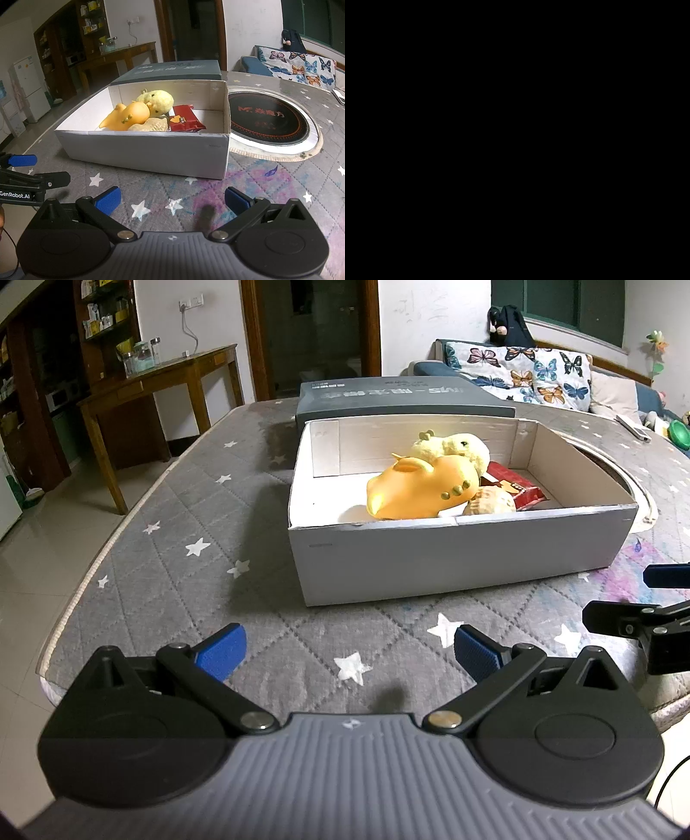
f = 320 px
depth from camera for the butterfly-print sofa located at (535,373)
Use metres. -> Roughly 1.592 metres from the viewpoint.
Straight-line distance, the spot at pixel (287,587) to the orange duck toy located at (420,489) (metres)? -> About 0.124 metres apart.
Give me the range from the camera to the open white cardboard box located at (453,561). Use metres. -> 0.192 metres, roughly.
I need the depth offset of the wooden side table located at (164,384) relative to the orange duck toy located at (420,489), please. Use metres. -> By about 0.933 metres.
